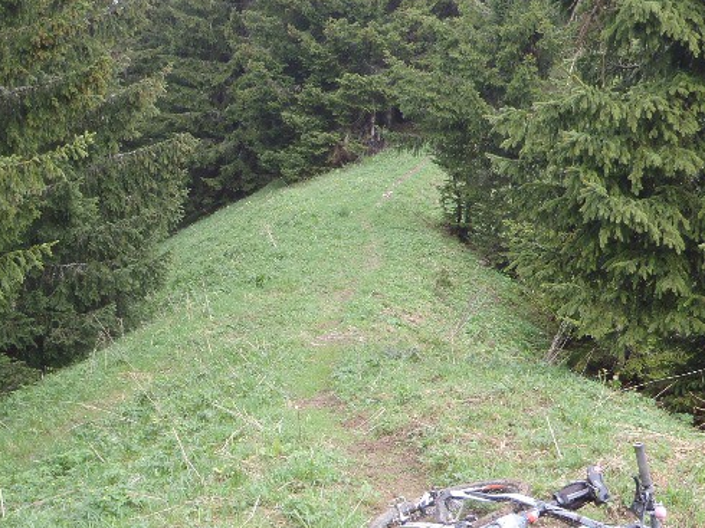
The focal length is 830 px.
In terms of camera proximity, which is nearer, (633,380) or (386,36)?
(633,380)

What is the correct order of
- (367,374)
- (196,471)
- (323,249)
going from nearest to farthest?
(196,471)
(367,374)
(323,249)

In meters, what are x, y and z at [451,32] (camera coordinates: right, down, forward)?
(2.25, -5.16, 18.93)

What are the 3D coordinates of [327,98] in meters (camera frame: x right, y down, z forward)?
(-0.87, -6.22, 32.35)

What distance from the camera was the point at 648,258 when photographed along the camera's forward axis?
404 inches

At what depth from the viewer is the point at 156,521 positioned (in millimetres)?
6546

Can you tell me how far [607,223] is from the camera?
1034 centimetres

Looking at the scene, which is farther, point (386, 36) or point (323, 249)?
point (386, 36)

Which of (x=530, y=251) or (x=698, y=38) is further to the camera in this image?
(x=530, y=251)

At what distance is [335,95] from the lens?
3222 cm

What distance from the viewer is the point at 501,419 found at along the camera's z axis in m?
8.38

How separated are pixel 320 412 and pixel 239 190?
1060 inches

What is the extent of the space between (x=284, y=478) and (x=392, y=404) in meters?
2.39

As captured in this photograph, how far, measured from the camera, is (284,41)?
33087 mm

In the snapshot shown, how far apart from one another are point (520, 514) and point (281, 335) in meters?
8.37

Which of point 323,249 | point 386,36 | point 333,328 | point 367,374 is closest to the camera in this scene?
point 367,374

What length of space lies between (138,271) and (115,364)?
342cm

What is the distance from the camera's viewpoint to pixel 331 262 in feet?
61.1

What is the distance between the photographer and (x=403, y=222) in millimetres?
22138

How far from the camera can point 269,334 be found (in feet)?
44.0

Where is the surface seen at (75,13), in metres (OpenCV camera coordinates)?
(-3.77, -3.41, 12.13)

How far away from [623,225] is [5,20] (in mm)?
8405

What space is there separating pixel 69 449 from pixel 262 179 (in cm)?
2700
